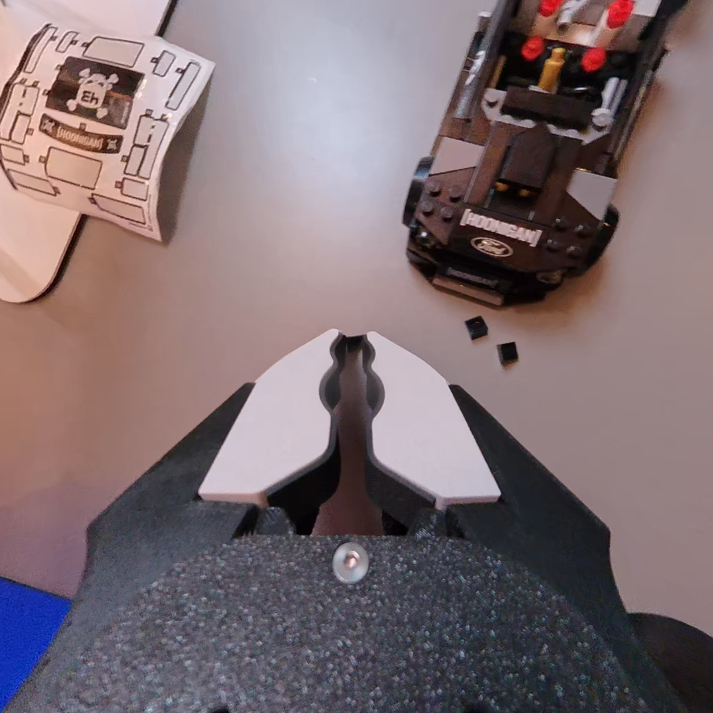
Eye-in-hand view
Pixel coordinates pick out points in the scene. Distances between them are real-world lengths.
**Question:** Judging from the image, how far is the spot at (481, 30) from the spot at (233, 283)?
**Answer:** approx. 16.4 centimetres

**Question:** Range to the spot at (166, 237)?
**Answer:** approx. 16.7 centimetres

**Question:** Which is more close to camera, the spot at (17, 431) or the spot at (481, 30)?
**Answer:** the spot at (481, 30)

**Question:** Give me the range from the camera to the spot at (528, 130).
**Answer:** approx. 10.4 centimetres

